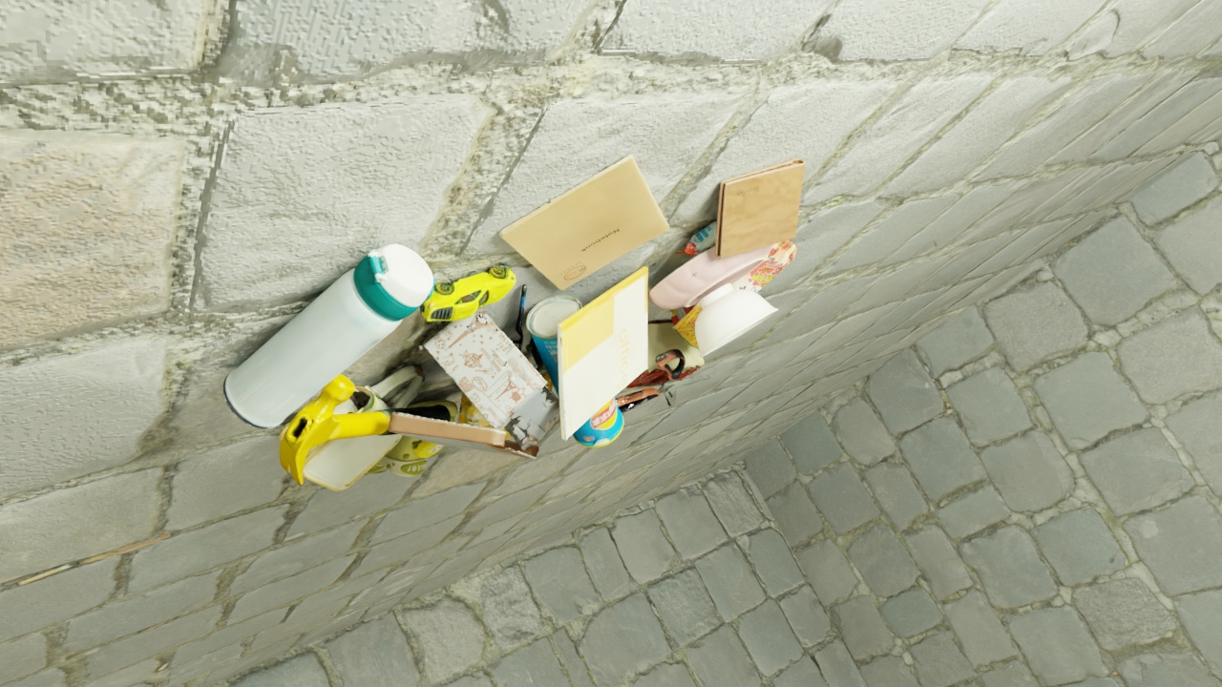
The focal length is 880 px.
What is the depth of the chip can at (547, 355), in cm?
108.9
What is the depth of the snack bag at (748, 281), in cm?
128.3
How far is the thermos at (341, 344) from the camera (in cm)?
78.8
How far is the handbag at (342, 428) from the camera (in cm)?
105.0
